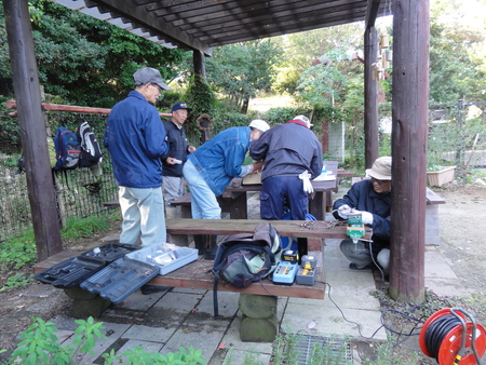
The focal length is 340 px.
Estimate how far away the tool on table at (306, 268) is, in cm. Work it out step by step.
Edge pixels: (307, 254), (305, 285)
Actual size ≈ 20.8 cm
Size in the image = √((307 − 305)² + (285 − 254)²) = 31 px
Distance = focal length × actual size ÷ size in the image = 340 × 20.8 ÷ 31 = 228.1 cm
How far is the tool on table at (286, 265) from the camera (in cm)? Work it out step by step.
Edge pixels: (292, 250), (281, 284)
Actual size ≈ 25.1 cm
Size in the image = √((292 − 281)² + (284 − 250)²) = 36 px
Distance = focal length × actual size ÷ size in the image = 340 × 25.1 ÷ 36 = 237.1 cm
